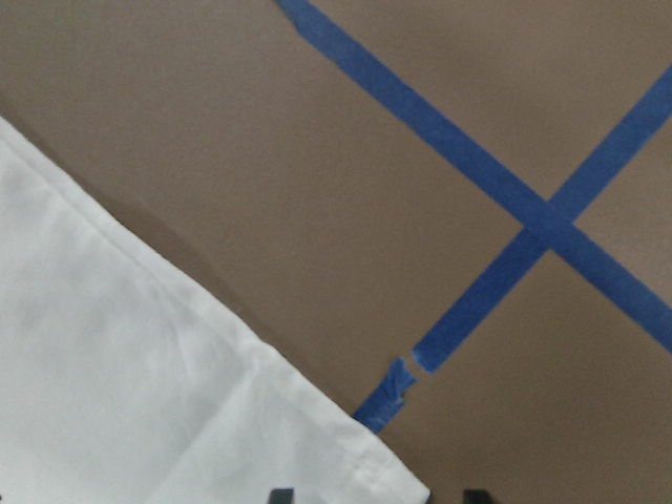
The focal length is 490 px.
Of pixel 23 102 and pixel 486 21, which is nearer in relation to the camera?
pixel 486 21

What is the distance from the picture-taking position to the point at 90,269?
167mm

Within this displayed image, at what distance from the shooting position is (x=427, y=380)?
15.5cm

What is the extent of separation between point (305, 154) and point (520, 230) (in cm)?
7.3

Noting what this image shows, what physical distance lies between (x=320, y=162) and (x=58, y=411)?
0.412 feet

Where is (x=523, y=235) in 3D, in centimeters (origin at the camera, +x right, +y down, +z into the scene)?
(5.8, -0.5, 15.1)

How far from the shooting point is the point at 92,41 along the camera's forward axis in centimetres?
17.0

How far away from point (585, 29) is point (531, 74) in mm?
20

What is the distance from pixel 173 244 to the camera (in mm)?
166

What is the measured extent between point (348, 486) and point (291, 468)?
1.9 cm

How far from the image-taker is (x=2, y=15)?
0.571 feet

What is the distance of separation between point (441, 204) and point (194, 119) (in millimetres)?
87

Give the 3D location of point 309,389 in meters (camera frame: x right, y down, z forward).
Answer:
(-0.009, 0.045, 0.159)

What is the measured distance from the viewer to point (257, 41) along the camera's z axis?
162 millimetres

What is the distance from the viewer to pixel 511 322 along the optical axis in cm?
15.2

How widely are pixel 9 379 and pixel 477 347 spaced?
0.531ft

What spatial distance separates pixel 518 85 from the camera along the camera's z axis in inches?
5.95

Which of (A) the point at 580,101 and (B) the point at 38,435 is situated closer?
(A) the point at 580,101

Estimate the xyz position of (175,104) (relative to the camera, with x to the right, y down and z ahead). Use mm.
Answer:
(-55, -50, 166)

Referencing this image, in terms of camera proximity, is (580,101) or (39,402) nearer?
(580,101)

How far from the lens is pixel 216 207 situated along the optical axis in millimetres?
164
